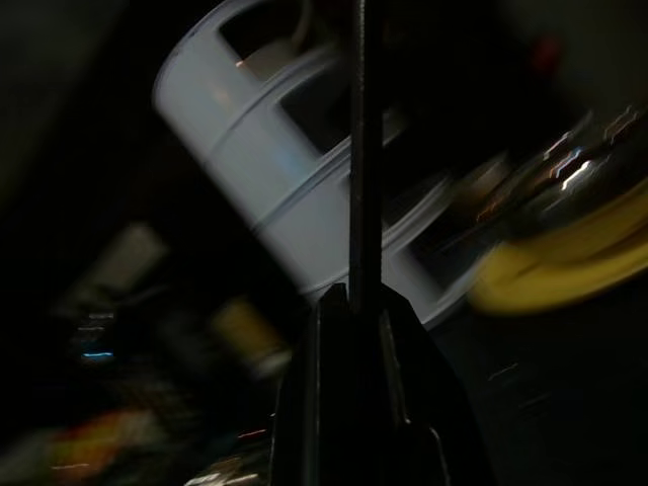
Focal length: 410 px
How far is the point at (161, 90) from where the picture was taken (cm)? No need to be exact.
52
camera to the thin dark rod near (363, 142) distance pls
Give it in cm. No need to be exact.
9
depth check: the point at (218, 128) beyond the point at (487, 275)? Return a boolean.
True
is the point at (551, 257) behind the point at (314, 172) depth-wise
Return a boolean.
False
